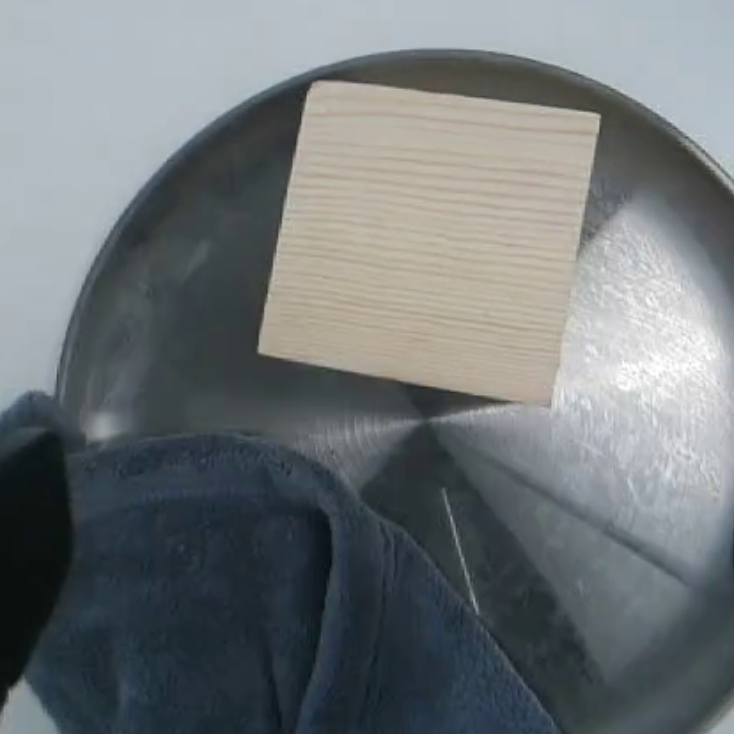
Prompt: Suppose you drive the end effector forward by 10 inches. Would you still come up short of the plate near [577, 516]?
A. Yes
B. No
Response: B

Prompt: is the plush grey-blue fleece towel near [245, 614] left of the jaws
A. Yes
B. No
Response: A

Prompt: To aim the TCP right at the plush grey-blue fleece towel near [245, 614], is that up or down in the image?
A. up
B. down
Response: B

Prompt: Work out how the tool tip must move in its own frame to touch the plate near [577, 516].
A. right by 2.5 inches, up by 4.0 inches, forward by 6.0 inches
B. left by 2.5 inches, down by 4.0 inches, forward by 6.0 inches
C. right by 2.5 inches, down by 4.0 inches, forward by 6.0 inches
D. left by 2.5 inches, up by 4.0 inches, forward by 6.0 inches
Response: C

